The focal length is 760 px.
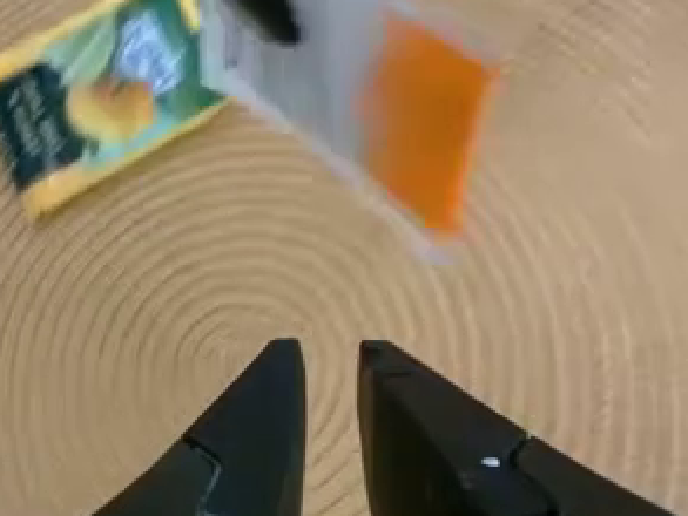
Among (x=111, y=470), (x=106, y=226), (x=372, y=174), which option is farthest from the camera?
(x=106, y=226)

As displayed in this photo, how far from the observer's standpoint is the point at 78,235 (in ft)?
0.76

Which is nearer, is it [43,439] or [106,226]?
[43,439]

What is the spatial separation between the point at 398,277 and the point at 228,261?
4.9 cm

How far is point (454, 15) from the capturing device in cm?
24.2

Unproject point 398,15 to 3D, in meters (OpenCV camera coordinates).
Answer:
(0.009, -0.042, 0.132)

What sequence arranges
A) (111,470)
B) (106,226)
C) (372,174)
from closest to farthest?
1. (372,174)
2. (111,470)
3. (106,226)

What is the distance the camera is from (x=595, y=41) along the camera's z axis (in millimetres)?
234

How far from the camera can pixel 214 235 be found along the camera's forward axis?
0.742ft

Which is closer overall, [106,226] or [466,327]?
[466,327]

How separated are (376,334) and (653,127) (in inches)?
3.82

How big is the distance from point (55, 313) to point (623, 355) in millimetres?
159

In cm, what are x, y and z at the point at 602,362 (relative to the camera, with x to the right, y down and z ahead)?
(6.5, 2.7, 20.3)

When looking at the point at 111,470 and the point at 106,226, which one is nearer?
the point at 111,470

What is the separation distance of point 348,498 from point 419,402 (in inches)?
4.74

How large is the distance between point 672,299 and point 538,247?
0.04 meters

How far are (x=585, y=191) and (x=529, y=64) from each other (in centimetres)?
4.3

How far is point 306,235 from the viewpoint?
22.3cm

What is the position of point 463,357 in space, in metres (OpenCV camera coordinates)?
(0.031, 0.026, 0.207)

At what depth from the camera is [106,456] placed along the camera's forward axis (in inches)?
8.17

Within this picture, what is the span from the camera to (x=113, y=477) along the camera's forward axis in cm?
20.5

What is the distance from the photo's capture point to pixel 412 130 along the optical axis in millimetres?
144

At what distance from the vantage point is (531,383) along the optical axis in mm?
203
